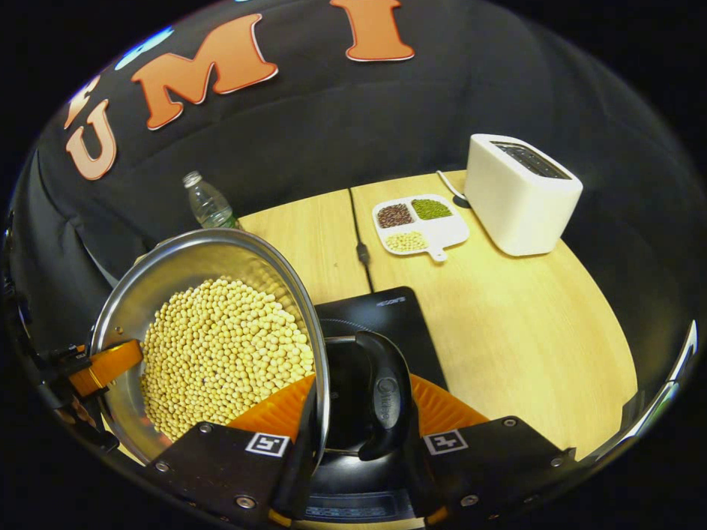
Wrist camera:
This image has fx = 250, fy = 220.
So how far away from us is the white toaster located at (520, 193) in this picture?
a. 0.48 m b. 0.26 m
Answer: b
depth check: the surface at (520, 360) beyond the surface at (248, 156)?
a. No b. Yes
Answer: a
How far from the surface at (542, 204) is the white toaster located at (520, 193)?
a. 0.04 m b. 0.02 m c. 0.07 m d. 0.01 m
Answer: a
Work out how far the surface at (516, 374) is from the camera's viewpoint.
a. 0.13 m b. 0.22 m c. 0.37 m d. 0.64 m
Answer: b
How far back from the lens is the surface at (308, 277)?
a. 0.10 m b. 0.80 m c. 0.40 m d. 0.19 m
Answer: c
